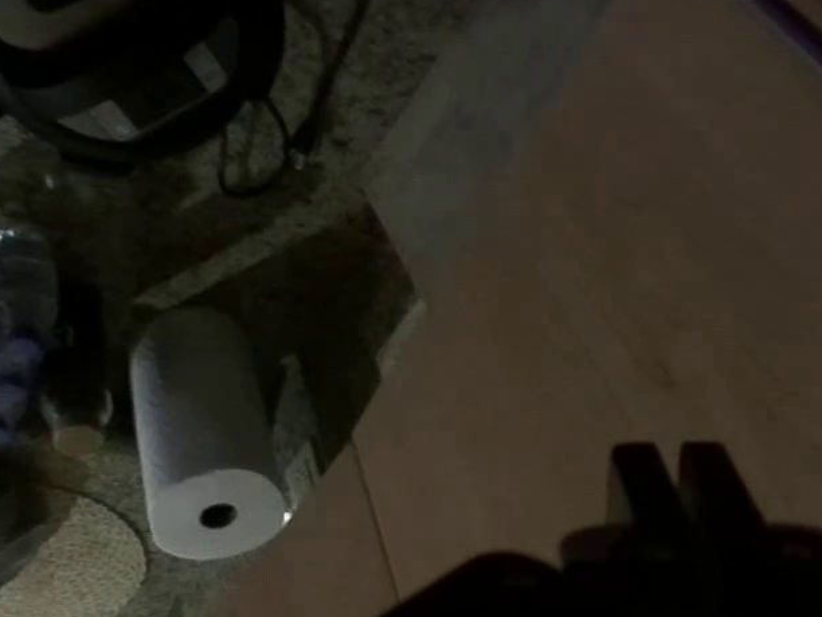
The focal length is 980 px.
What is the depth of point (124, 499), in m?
1.246
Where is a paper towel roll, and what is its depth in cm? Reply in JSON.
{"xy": [208, 463], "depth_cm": 106.3}
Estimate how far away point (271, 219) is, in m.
1.156
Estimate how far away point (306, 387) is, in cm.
127.9
